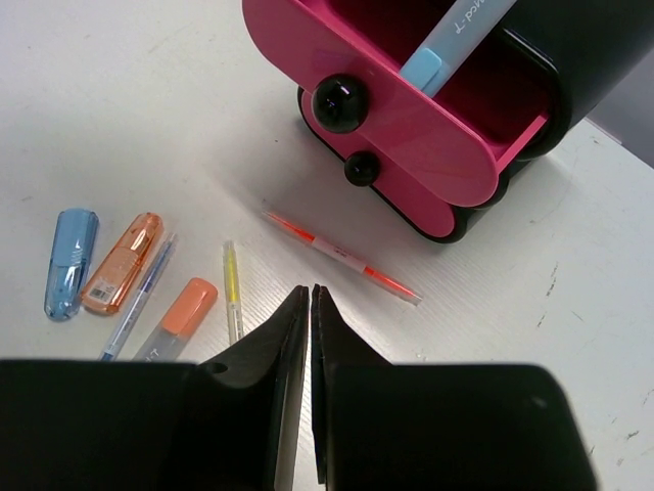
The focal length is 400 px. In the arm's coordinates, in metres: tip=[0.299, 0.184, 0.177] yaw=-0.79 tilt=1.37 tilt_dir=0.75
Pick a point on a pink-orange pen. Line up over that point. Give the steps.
Pink-orange pen: pixel (382, 280)
Spot straight below the gripper: (282, 376)
Offset right in the image ≈ 0.078 m
Offset up in the image ≈ 0.079 m
Image right, in the arm's axes = (cos(yaw), sin(yaw)) = (cos(-0.79), sin(-0.79)) = (0.704, -0.710)
Image up, in the arm's axes = (-sin(yaw), cos(yaw)) = (0.710, 0.704)
Move = offset right × image right + offset up × image up = 0.078 × (0.704, -0.710) + 0.079 × (0.710, 0.704) = (0.111, 0.000) m
New position = tip + move = (0.299, 0.184) + (0.111, 0.000) = (0.410, 0.184) m
Distance to move = √(0.111² + 0.000²) = 0.111 m
Lined up already (within 0.02 m)? 0.111 ≥ 0.02, so no
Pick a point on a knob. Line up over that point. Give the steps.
Knob: pixel (339, 101)
Spot straight below the gripper: (282, 376)
Offset right in the image ≈ 0.012 m
Offset up in the image ≈ 0.106 m
Image right, in the arm's axes = (cos(yaw), sin(yaw)) = (cos(-0.79), sin(-0.79)) = (0.704, -0.710)
Image up, in the arm's axes = (-sin(yaw), cos(yaw)) = (0.710, 0.704)
Move = offset right × image right + offset up × image up = 0.012 × (0.704, -0.710) + 0.106 × (0.710, 0.704) = (0.084, 0.066) m
New position = tip + move = (0.299, 0.184) + (0.084, 0.066) = (0.383, 0.250) m
Distance to move = √(0.084² + 0.066²) = 0.107 m
Lined up already (within 0.02 m)? 0.107 ≥ 0.02, so no
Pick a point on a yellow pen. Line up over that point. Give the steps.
Yellow pen: pixel (232, 291)
Spot straight below the gripper: (282, 376)
Offset right in the image ≈ -0.042 m
Offset up in the image ≈ 0.060 m
Image right, in the arm's axes = (cos(yaw), sin(yaw)) = (cos(-0.79), sin(-0.79)) = (0.704, -0.710)
Image up, in the arm's axes = (-sin(yaw), cos(yaw)) = (0.710, 0.704)
Move = offset right × image right + offset up × image up = -0.042 × (0.704, -0.710) + 0.060 × (0.710, 0.704) = (0.013, 0.072) m
New position = tip + move = (0.299, 0.184) + (0.013, 0.072) = (0.312, 0.256) m
Distance to move = √(0.013² + 0.072²) = 0.073 m
Lined up already (within 0.02 m)? 0.073 ≥ 0.02, so no
